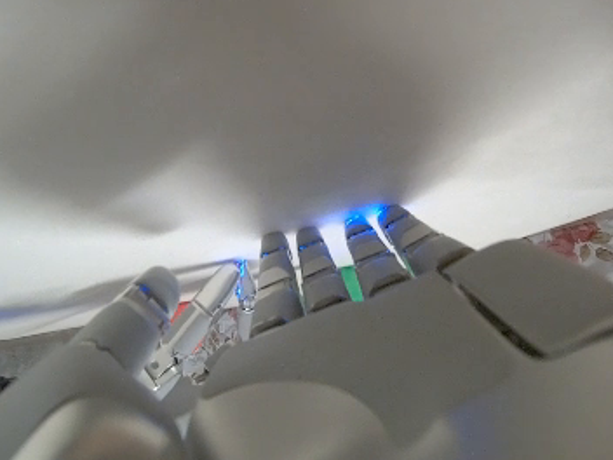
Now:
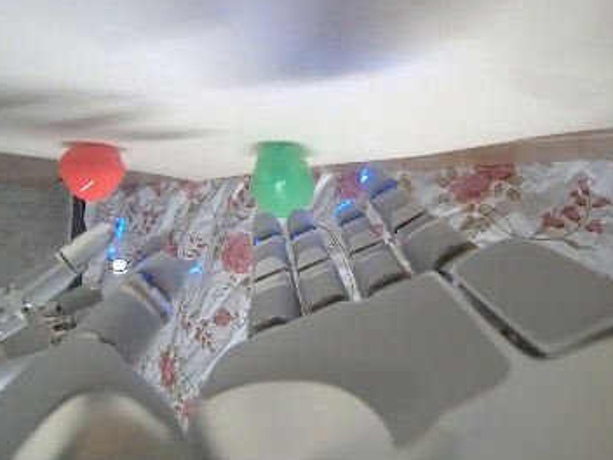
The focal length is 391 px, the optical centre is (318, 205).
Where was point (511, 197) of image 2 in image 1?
[603, 258]
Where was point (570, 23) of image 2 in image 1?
out of view
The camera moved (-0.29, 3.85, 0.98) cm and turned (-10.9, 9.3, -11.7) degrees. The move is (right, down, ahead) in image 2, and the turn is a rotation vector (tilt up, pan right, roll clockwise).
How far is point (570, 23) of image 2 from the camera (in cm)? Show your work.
Match in image 1: out of view, so can't triangulate
Estimated depth ≈ 16.7 cm
